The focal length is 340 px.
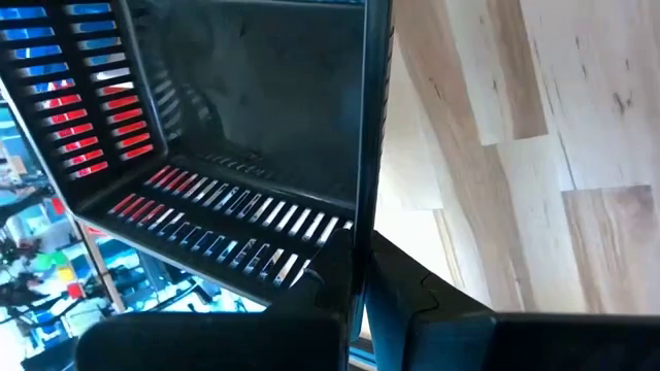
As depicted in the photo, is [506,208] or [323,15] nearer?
[323,15]

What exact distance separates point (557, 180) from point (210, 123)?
9.06 inches

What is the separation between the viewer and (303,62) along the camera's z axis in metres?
0.164

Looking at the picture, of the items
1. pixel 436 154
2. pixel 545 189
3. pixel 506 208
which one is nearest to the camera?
pixel 545 189

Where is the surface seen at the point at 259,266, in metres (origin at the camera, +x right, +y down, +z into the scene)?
(-0.035, 0.037, 0.159)

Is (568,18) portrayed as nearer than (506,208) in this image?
Yes

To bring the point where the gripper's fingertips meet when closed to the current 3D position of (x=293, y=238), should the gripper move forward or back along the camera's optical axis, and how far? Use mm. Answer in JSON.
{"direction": "forward", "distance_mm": 61}

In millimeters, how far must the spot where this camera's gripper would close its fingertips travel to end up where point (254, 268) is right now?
70

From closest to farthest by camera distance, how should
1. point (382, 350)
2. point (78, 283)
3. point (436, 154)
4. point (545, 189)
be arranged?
1. point (382, 350)
2. point (545, 189)
3. point (436, 154)
4. point (78, 283)

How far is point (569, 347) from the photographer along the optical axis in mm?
36

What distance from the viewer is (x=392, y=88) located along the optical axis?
0.289 meters

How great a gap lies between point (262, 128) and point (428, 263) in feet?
0.712

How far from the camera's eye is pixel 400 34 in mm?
267

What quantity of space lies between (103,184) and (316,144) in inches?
5.04

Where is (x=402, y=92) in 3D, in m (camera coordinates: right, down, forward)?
(0.060, -0.082, 0.283)

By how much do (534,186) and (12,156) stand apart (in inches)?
138.50

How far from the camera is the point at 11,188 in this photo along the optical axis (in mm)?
2487

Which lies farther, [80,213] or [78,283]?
[78,283]

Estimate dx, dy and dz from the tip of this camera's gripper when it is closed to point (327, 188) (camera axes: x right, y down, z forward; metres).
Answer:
(-0.013, -0.019, 0.077)

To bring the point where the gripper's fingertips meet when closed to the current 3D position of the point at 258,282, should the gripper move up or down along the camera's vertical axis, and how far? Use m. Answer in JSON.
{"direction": "down", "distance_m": 0.024}

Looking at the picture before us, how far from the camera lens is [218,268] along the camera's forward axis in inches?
6.20

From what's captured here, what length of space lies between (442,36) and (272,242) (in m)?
0.195

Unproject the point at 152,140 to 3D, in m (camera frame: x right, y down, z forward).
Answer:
(-0.115, -0.031, 0.212)

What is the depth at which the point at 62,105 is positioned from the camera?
17.4 cm

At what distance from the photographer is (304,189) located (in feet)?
0.633

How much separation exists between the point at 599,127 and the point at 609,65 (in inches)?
1.39

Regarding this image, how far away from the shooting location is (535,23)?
20.4 cm
